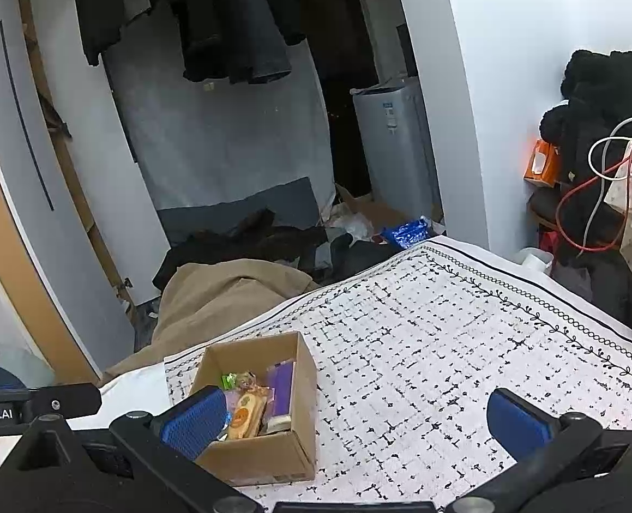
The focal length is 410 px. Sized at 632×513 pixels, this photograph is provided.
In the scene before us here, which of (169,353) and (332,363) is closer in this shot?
(332,363)

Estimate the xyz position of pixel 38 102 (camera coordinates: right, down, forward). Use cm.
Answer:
(-121.5, -68.6, 136.6)

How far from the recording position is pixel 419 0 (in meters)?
1.02

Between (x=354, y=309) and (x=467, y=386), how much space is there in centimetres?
30.1

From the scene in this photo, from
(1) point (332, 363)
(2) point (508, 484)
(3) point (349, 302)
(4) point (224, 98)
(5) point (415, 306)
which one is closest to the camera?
(2) point (508, 484)

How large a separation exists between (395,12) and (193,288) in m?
1.85

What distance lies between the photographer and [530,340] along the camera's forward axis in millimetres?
553

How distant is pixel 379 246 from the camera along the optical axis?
6.112 feet

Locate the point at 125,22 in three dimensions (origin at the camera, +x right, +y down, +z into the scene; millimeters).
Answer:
(-731, -884, 1217)

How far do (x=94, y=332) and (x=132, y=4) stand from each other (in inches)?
47.33

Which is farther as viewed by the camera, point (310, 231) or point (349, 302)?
point (310, 231)

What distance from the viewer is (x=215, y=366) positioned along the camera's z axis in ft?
2.01

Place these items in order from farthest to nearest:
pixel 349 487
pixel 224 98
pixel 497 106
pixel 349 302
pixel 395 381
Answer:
pixel 224 98 > pixel 497 106 > pixel 349 302 > pixel 395 381 > pixel 349 487

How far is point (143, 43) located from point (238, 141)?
2.552 ft

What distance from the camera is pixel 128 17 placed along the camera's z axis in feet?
3.98

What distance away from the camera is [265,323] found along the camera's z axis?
0.83 metres

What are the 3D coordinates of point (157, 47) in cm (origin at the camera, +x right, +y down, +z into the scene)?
(-83.4, -108.5, 179.1)

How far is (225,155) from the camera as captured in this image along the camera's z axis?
2.14 metres

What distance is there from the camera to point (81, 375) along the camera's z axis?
1114 mm

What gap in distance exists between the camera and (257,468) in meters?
0.43

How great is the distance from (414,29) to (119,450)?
132.6 cm

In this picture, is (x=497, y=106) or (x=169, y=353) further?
(x=497, y=106)

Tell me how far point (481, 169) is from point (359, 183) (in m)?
1.24
